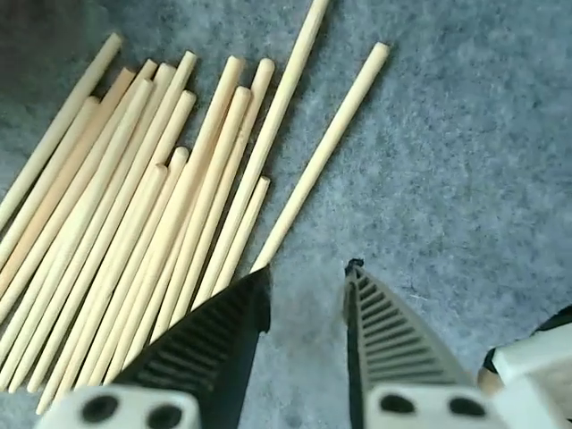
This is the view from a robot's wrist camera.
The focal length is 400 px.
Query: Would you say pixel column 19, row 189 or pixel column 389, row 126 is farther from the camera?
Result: Pixel column 19, row 189
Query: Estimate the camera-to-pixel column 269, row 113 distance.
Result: Approximately 14.9 cm
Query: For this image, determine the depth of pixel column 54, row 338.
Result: Approximately 20.3 cm
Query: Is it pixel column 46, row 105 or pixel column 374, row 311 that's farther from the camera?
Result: Pixel column 46, row 105
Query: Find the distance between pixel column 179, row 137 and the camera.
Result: Approximately 16.0 cm
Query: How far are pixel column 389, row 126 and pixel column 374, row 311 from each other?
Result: Approximately 7.3 cm
